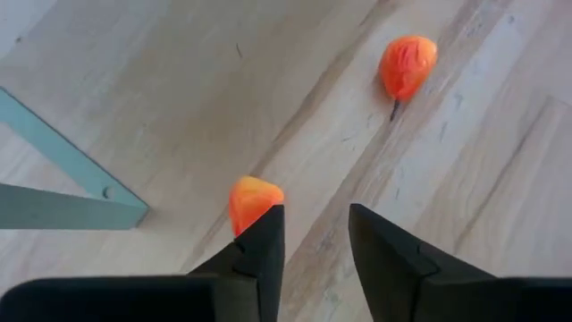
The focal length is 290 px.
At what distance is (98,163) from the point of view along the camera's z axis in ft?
0.60

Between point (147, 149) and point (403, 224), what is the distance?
0.16 m

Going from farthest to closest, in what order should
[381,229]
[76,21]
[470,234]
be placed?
[76,21], [470,234], [381,229]

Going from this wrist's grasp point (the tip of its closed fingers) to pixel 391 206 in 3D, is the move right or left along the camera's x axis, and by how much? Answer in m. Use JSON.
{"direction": "right", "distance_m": 0.049}

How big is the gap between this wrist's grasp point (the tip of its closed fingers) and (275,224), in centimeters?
2.7

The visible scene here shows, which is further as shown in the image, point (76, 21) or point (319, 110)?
point (76, 21)

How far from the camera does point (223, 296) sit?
0.135ft

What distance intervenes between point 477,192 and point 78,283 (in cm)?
18.6

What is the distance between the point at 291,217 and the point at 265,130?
5.6cm

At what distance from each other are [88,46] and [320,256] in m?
0.21

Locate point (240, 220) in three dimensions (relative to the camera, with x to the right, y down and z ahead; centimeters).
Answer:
(-2.5, 3.0, 15.4)

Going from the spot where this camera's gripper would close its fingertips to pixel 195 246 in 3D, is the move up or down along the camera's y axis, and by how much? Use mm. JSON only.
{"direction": "down", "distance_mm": 29}

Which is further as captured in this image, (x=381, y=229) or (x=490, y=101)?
(x=490, y=101)

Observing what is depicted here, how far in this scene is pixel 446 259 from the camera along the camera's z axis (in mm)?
65

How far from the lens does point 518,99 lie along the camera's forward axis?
6.83 inches

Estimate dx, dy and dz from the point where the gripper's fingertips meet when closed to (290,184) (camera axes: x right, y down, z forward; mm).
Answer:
(-9, -7, 63)

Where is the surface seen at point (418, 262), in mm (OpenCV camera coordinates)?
(29, 22, 63)

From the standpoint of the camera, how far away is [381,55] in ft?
0.61

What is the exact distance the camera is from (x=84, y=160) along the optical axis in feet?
0.60

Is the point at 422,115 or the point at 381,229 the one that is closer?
the point at 381,229

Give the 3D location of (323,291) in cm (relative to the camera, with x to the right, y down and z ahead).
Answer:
(2.0, 7.0, 15.9)

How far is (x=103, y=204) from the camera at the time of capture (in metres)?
0.14

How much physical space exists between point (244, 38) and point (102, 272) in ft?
0.56

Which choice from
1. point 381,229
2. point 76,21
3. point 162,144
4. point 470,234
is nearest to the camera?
point 381,229

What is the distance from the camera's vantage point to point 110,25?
0.20 m

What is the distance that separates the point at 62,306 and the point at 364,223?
0.241ft

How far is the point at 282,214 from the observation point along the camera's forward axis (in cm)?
9.6
